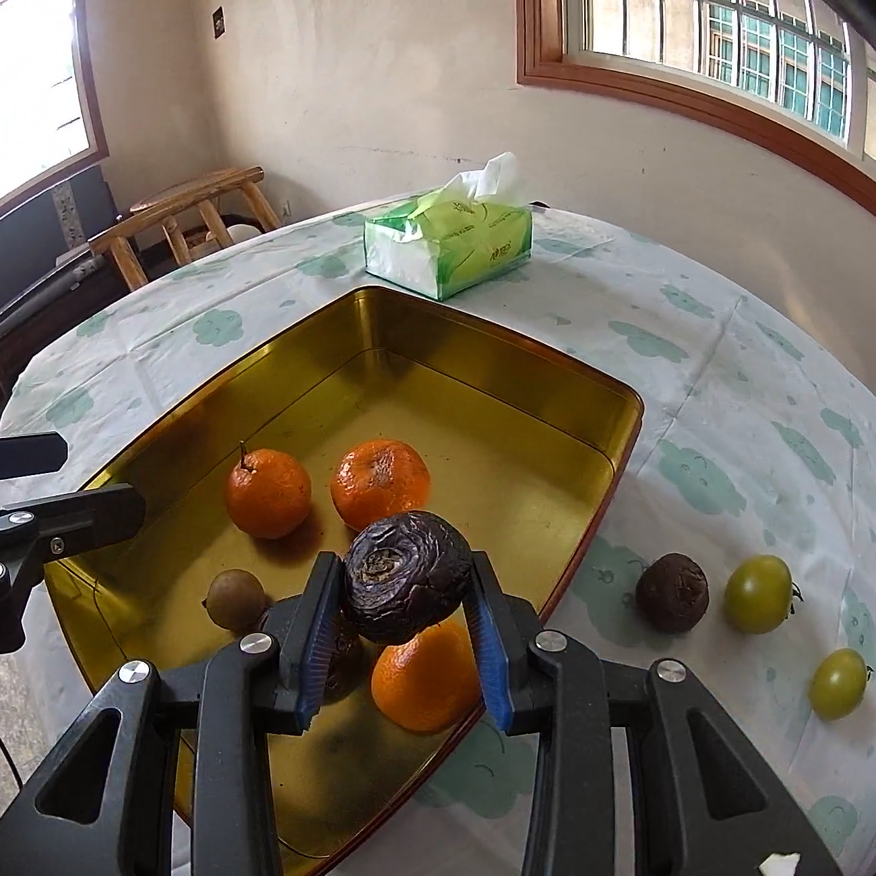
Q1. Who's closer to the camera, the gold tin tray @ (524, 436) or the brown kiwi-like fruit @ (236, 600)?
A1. Between the brown kiwi-like fruit @ (236, 600) and the gold tin tray @ (524, 436), the nearer to the camera turns out to be the brown kiwi-like fruit.

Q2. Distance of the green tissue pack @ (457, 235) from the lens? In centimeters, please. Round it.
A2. The distance between the lens and the green tissue pack @ (457, 235) is 29 centimeters.

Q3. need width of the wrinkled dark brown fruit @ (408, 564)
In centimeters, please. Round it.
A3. A gripper closing on the wrinkled dark brown fruit @ (408, 564) needs an opening of about 4 centimeters.

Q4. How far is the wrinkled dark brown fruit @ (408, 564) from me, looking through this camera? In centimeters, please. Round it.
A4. Along the camera's viewing axis, the wrinkled dark brown fruit @ (408, 564) is 10 centimeters out.

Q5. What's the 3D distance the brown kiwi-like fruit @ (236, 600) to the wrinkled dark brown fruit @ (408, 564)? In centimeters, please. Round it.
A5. The actual distance between the brown kiwi-like fruit @ (236, 600) and the wrinkled dark brown fruit @ (408, 564) is close to 8 centimeters.

